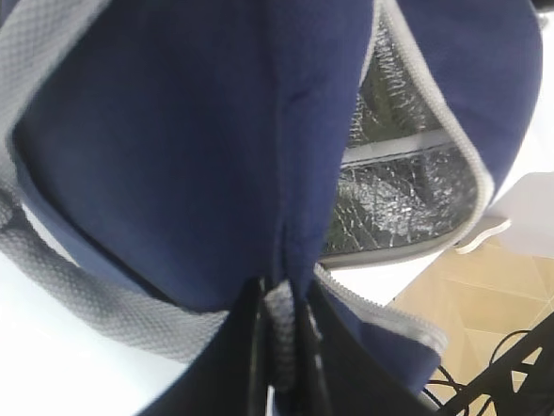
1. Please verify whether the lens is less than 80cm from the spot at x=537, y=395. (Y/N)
Y
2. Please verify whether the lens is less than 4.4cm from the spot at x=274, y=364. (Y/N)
N
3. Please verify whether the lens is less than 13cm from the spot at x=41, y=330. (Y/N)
N
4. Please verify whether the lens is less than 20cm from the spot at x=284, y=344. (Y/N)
Y
